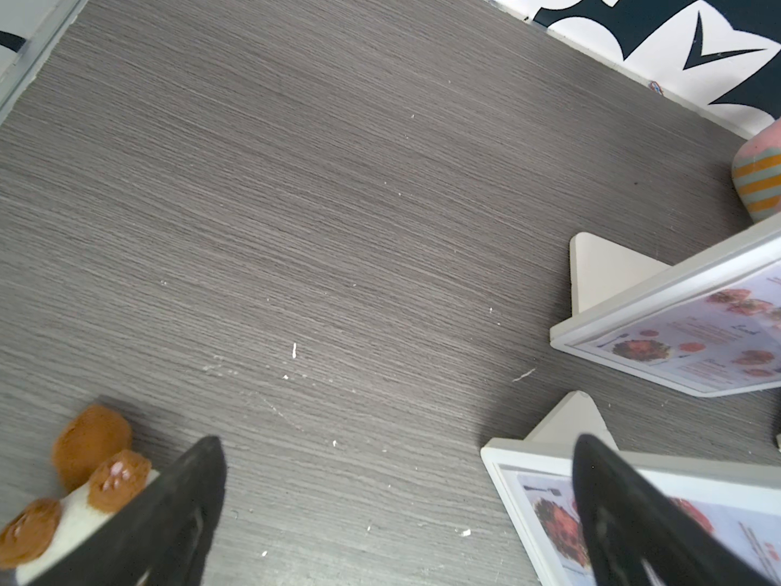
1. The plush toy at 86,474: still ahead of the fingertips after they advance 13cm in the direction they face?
No.
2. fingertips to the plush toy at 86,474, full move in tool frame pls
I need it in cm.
17.4 to the left, then 11.2 down, then 6.9 forward
